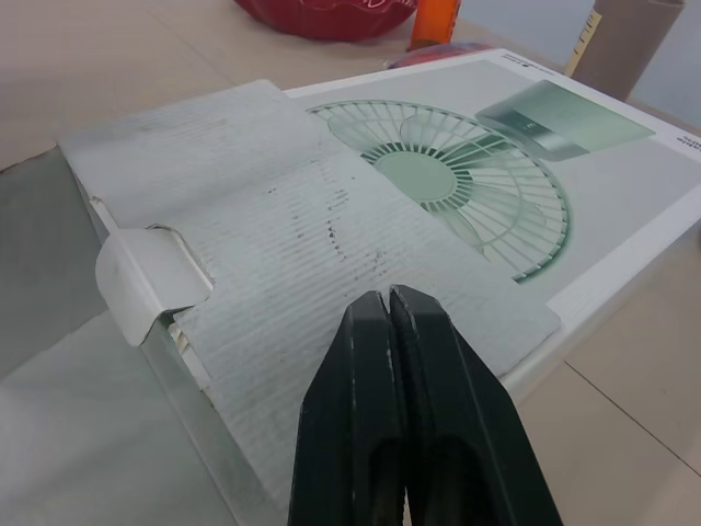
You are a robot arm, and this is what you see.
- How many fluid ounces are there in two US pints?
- Two US pints equal 32 US fluid ounces.
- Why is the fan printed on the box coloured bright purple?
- The fan printed on the box isn't purple; it's pale green and white.
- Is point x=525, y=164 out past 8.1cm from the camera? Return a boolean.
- true
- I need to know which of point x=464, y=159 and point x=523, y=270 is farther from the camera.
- point x=464, y=159
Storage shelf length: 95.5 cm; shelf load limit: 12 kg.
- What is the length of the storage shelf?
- 95.5 cm
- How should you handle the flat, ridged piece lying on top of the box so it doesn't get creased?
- Grip it gently and keep it flat.
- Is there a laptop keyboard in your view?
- No, there isn't.
